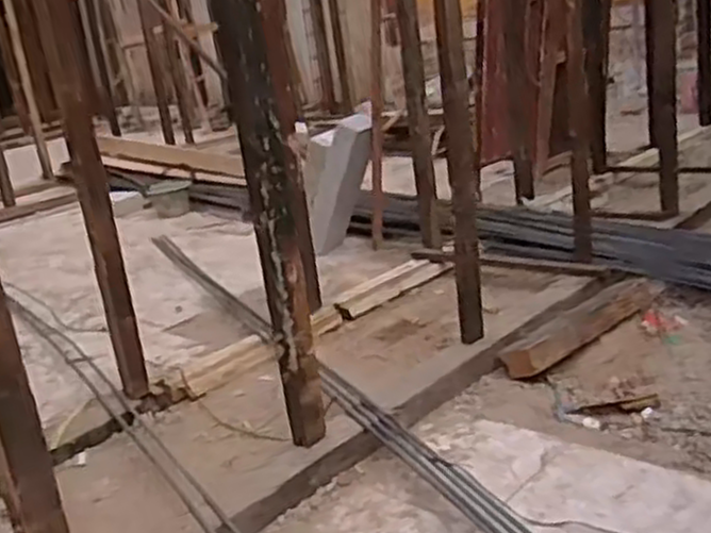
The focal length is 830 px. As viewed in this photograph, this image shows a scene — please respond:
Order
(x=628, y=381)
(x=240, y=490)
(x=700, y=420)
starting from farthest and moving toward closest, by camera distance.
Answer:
(x=628, y=381) → (x=700, y=420) → (x=240, y=490)

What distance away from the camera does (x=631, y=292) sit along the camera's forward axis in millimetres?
2545

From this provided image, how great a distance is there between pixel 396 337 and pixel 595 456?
90.9cm

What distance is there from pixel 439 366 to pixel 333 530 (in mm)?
868

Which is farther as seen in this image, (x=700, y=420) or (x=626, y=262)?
(x=626, y=262)

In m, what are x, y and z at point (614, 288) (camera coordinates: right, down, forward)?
(0.811, 0.071, 2.559)

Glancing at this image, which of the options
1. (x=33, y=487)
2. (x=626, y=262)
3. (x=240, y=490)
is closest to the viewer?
(x=33, y=487)

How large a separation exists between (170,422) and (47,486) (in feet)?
2.856

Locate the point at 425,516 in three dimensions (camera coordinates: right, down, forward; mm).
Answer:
(143, 509, 1677)

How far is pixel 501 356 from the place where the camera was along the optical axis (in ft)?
7.330

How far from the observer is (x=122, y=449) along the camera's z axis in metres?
2.112

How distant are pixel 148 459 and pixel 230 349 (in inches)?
27.70

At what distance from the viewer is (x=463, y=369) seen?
227.6 cm

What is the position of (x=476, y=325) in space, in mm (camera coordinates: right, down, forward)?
(341, 165, 2315)

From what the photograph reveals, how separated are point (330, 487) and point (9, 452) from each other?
71.0cm

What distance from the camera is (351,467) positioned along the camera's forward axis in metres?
1.884

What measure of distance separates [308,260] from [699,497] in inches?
56.80

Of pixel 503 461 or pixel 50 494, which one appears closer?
pixel 50 494

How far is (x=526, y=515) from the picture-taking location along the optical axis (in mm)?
1630

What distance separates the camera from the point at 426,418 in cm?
211.8

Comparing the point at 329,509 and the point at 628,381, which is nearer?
the point at 329,509

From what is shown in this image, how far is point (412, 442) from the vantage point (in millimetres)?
1807

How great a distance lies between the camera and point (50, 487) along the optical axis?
140.5cm
